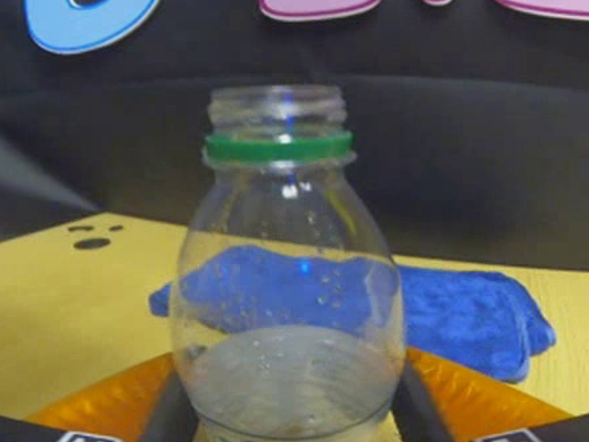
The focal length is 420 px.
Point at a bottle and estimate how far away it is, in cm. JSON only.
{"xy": [284, 294], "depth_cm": 10.1}
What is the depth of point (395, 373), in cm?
11.2
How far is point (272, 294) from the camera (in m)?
0.10
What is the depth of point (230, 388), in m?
0.10
